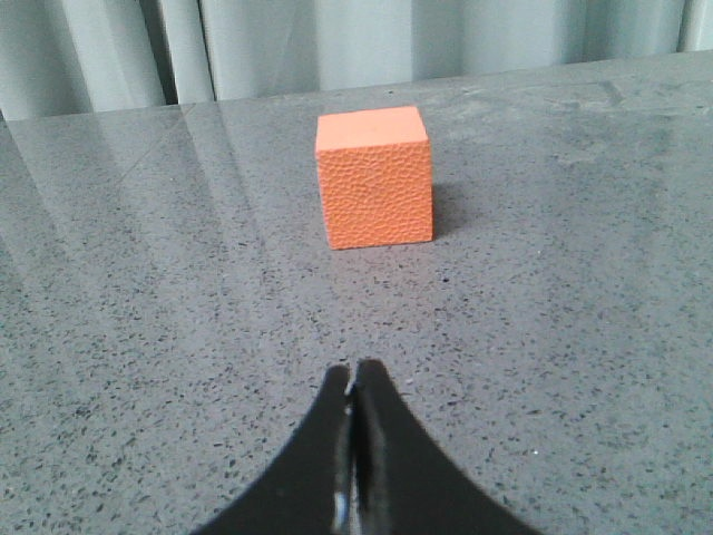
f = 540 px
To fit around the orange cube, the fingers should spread 2.3 inches.
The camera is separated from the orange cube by 11.2 inches.
